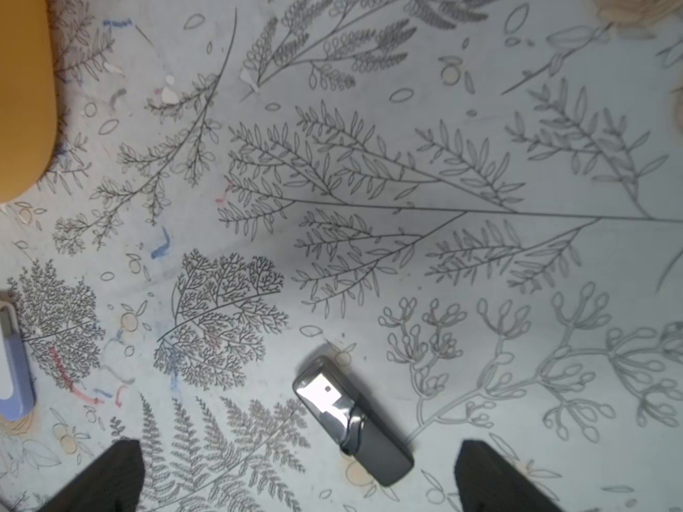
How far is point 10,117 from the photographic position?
115 millimetres

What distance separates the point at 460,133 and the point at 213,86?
0.311 feet

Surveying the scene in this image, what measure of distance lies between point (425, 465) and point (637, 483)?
71 mm

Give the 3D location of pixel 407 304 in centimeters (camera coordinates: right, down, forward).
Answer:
(2.4, 1.7, 13.7)

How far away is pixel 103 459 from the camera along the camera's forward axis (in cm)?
7.5

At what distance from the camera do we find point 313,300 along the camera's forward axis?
0.14m

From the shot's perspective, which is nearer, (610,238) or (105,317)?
(610,238)

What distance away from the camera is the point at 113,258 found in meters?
0.15

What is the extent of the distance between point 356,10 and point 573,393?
148 millimetres

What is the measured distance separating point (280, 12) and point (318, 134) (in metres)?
0.04

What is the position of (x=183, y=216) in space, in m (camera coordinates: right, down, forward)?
(-0.069, -0.016, 0.144)

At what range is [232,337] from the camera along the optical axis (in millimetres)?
149

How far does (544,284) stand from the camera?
13.0 cm

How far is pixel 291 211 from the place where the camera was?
138 mm

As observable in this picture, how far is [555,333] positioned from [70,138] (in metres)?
0.21

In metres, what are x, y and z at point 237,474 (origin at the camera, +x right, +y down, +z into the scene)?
(-0.050, 0.096, 0.158)

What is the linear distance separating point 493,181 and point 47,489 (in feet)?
0.88

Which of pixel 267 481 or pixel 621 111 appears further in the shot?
pixel 267 481

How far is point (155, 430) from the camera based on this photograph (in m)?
0.16

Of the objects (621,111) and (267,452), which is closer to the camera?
(621,111)

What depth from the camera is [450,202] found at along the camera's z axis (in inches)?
5.12
